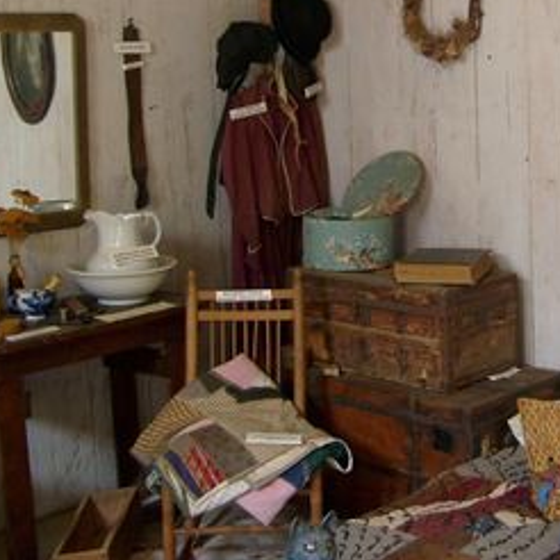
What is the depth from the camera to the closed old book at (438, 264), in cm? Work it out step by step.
Edges: (392, 266), (495, 266)
Physical size across the view ~ 32.5 cm
Apparent size = 495 - 392 = 103 px
Focal length ~ 1240 px
Distance = focal length * physical size / apparent size = 1240 * 32.5 / 103 = 391.3 cm
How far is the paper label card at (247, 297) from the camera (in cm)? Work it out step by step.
Edges: (214, 297), (273, 296)
Physical size across the view ~ 18.9 cm
Apparent size = sqrt((273 - 214)**2 + (297 - 296)**2) = 59 px
Distance = focal length * physical size / apparent size = 1240 * 18.9 / 59 = 397.2 cm
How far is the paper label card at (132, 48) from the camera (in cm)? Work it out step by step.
Edges: (114, 47), (151, 47)
Physical size across the view ~ 13.2 cm
Apparent size = 151 - 114 = 37 px
Distance = focal length * physical size / apparent size = 1240 * 13.2 / 37 = 442.4 cm
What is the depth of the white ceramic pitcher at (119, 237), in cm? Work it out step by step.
Edges: (86, 221), (160, 221)
Physical size across the view ~ 24.0 cm
Apparent size = 160 - 86 = 74 px
Distance = focal length * physical size / apparent size = 1240 * 24.0 / 74 = 402.2 cm
